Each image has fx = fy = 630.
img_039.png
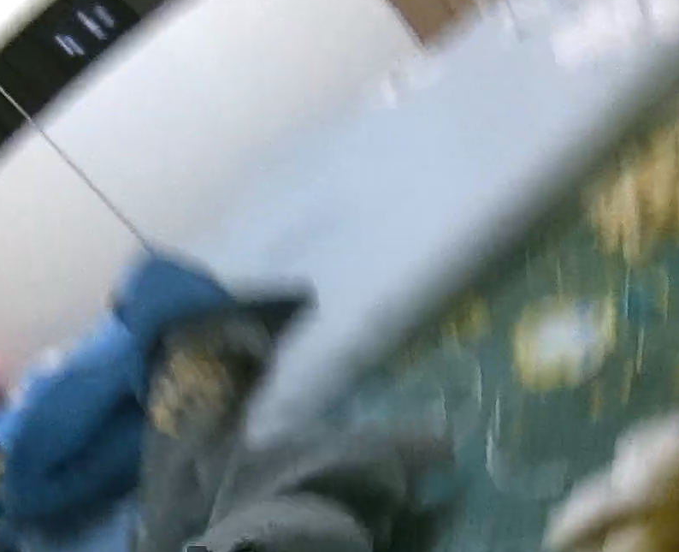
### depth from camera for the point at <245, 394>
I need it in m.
roughly 0.51 m

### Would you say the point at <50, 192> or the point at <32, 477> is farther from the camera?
the point at <50, 192>

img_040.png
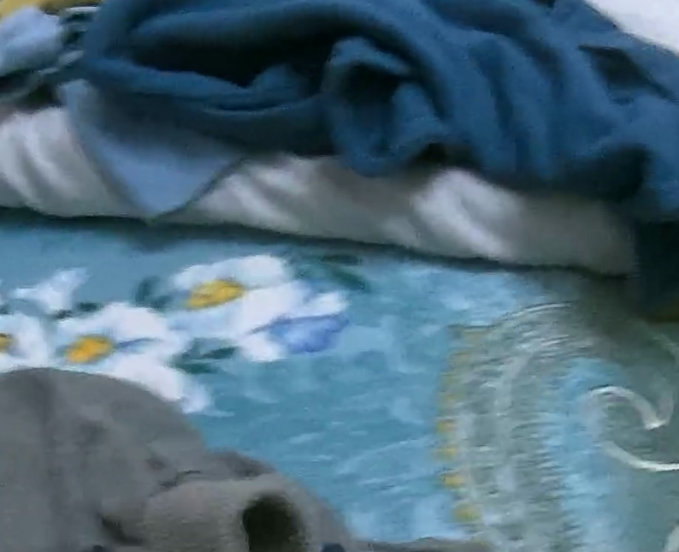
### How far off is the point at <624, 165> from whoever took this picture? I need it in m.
roughly 0.29 m

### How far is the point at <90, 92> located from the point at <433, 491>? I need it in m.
roughly 0.31 m

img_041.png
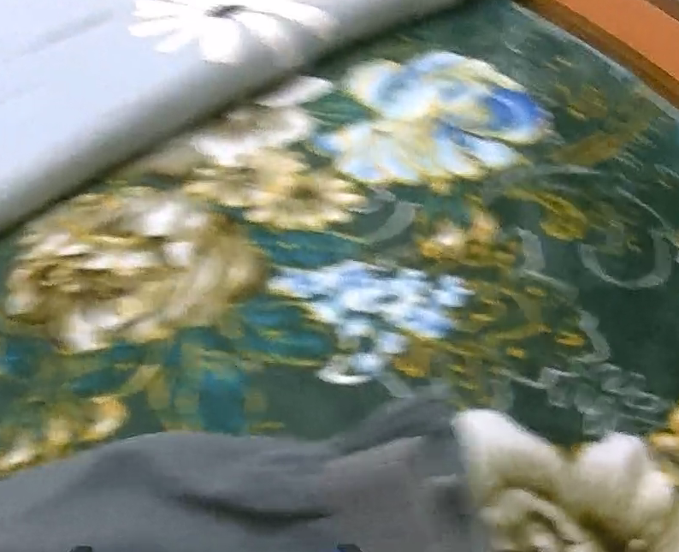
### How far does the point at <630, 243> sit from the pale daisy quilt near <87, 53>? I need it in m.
roughly 0.57 m

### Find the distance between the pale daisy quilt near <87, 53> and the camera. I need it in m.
roughly 0.65 m

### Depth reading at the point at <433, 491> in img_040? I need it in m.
roughly 0.26 m

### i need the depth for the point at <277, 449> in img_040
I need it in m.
roughly 0.28 m

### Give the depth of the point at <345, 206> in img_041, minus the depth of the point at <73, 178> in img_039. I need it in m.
-1.22 m

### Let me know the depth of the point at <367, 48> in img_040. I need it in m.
roughly 0.33 m

